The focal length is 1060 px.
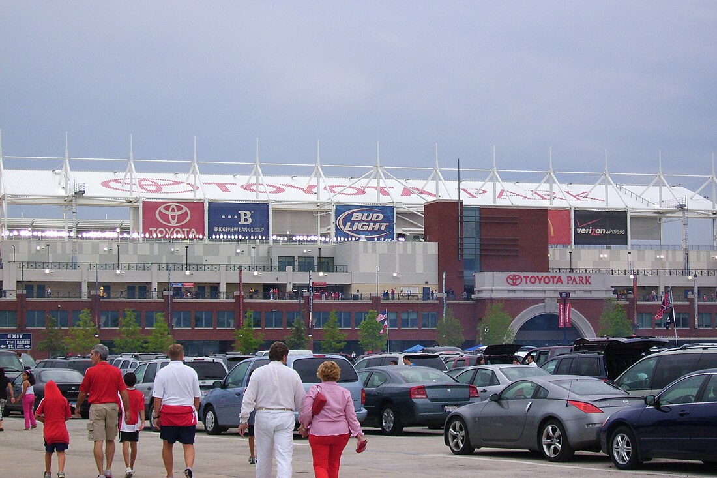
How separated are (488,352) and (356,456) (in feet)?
70.6

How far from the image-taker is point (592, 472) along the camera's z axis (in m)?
16.1

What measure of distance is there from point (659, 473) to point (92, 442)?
43.8 feet

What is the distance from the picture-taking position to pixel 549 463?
17.6 meters

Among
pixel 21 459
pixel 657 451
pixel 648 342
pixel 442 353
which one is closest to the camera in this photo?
pixel 657 451

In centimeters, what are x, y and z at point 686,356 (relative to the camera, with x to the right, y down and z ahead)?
(616, 221, 1998)

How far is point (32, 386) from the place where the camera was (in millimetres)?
30688

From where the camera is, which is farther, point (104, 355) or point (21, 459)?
point (21, 459)

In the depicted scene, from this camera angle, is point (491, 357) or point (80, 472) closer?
point (80, 472)

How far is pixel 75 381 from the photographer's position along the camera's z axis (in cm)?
3356

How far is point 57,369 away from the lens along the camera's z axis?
34375mm

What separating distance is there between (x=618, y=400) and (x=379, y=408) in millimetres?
8396

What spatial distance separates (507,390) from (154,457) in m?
6.88

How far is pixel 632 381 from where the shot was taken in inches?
819

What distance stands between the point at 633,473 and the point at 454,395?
9163 millimetres

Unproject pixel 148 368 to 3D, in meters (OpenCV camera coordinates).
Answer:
(-6.16, 3.81, 31.25)

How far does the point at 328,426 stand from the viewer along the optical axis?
12.5m

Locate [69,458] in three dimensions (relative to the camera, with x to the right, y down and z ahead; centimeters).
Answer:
(-551, 417, 2025)

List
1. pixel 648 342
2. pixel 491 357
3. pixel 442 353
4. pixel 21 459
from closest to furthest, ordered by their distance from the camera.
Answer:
pixel 21 459, pixel 648 342, pixel 491 357, pixel 442 353

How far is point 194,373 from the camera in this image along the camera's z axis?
51.9ft

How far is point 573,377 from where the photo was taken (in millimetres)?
19172

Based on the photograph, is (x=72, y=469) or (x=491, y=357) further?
(x=491, y=357)

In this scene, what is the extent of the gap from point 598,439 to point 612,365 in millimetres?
8449
